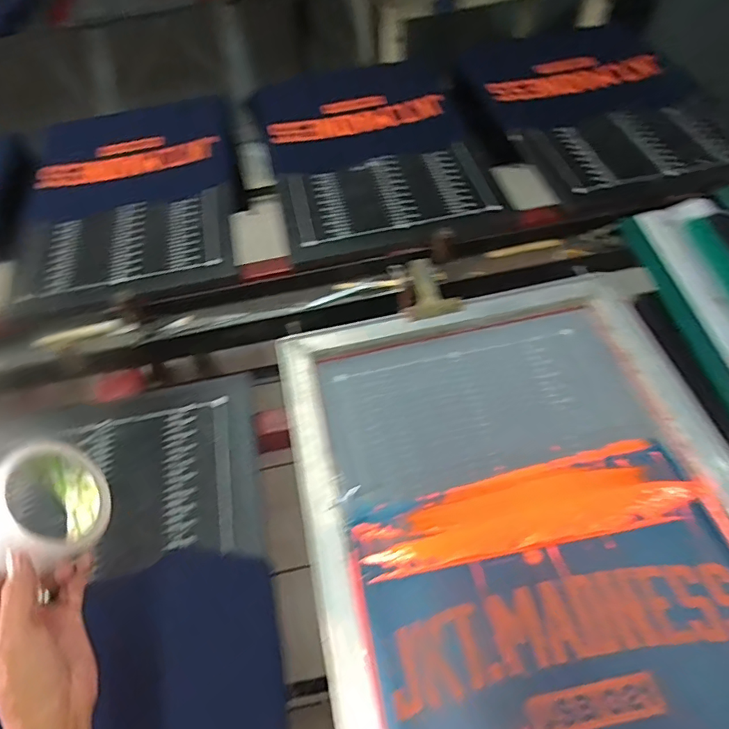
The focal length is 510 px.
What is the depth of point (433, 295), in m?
0.718
